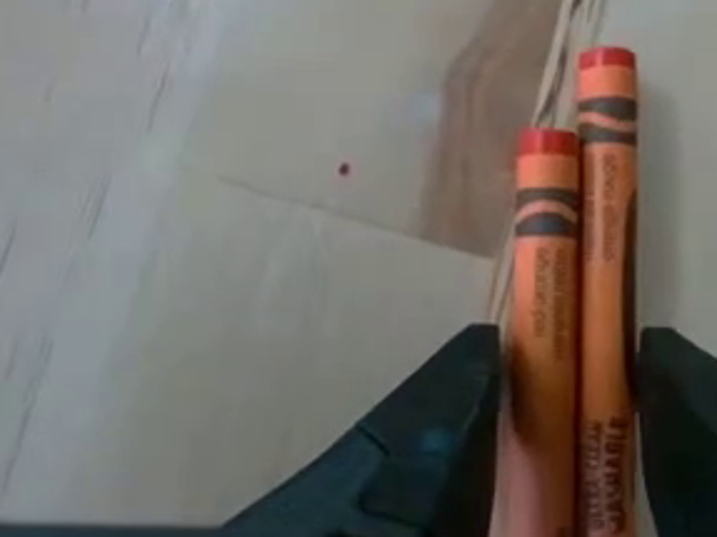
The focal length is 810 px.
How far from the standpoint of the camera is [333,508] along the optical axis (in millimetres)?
62

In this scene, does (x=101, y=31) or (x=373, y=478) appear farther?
(x=101, y=31)

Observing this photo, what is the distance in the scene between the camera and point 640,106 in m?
0.114

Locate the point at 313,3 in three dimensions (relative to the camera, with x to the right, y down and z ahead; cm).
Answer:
(-0.6, -3.6, 11.1)

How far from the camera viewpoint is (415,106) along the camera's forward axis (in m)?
0.112

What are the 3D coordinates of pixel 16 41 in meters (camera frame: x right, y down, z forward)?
(-0.042, -0.029, 0.108)

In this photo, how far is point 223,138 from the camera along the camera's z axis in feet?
0.359

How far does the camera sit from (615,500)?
3.93 inches

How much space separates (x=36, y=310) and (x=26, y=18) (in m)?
0.037

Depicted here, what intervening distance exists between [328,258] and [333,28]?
0.031m

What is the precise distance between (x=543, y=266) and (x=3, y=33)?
74 millimetres

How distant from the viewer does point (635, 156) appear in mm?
106

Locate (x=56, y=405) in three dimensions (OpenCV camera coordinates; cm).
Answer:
(-3.6, 1.6, 10.6)

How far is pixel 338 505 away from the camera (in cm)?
6.3

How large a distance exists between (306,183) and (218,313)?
0.020m

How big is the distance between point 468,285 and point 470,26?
0.037 meters

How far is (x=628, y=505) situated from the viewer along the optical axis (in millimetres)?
101

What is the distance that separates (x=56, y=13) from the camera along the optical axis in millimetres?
109

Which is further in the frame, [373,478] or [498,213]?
[498,213]

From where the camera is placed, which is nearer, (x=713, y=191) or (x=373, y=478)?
(x=373, y=478)

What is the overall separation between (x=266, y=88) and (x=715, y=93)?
6.6 centimetres
